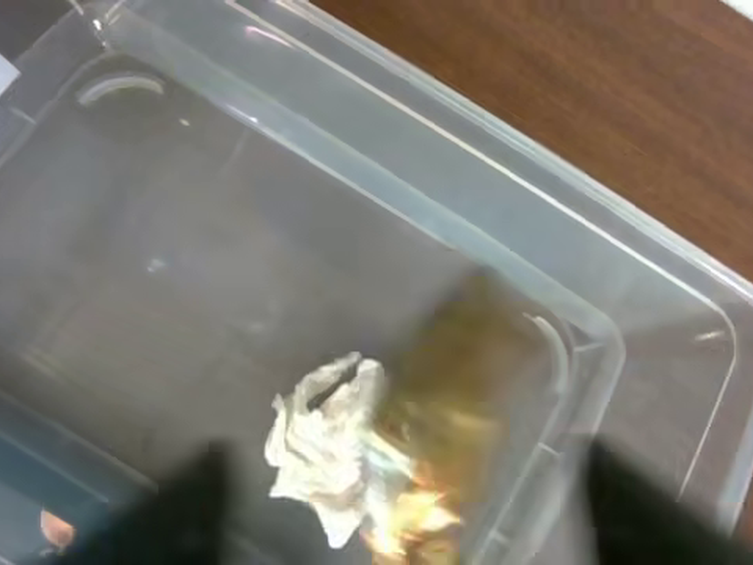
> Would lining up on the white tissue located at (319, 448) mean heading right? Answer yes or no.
no
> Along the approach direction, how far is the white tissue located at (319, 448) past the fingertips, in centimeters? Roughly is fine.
9 cm
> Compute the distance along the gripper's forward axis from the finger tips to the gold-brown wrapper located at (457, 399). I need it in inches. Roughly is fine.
5 in
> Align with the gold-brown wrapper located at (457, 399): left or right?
right
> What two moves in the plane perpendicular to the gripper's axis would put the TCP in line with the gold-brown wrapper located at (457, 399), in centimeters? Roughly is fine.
right 2 cm; down 9 cm
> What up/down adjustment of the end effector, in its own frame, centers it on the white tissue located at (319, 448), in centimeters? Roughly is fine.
down 8 cm
